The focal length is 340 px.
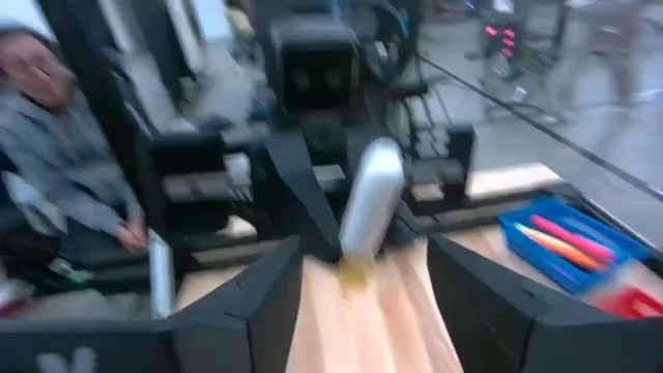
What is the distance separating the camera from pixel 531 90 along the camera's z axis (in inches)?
120.13

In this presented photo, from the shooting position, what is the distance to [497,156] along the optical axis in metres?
2.464

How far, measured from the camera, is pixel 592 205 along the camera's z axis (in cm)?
59.6

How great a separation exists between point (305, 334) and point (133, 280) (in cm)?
33.2

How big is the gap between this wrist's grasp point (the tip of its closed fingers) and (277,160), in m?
0.071

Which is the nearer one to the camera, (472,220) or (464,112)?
(472,220)

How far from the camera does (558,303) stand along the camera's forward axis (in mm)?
62

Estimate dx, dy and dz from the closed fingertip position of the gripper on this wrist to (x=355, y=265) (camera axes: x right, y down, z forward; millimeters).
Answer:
(-3, 8, 6)

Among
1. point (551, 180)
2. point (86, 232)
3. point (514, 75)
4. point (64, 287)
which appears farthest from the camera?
point (514, 75)

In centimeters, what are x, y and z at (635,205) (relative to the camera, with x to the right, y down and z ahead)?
(169.0, 9.9, 185.4)

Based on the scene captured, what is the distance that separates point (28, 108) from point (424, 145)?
1.216 meters

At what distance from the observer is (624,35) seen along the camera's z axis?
134.51 inches

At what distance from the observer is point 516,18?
12.027 ft

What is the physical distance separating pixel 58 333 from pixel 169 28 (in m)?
4.422

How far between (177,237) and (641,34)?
4.778 metres

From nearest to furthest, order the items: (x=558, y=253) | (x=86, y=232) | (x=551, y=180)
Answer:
1. (x=558, y=253)
2. (x=551, y=180)
3. (x=86, y=232)

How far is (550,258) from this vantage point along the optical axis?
0.475 metres

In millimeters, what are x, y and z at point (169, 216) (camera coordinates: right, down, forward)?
(-88, 15, 181)

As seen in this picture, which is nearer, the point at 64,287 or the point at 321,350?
the point at 321,350

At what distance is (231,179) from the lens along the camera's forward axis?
18.4cm

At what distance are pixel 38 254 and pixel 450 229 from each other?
711 millimetres

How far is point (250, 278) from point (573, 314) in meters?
0.063

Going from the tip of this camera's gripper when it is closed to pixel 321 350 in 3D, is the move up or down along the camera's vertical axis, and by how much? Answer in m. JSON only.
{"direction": "down", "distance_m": 0.198}

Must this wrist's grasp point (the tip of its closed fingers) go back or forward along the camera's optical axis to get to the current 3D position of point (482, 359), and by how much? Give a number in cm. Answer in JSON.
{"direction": "back", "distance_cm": 3.4}

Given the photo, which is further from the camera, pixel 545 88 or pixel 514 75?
pixel 545 88

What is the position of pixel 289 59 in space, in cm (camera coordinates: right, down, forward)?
(-2.3, -7.0, 18.3)

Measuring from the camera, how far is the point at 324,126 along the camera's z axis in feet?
0.651
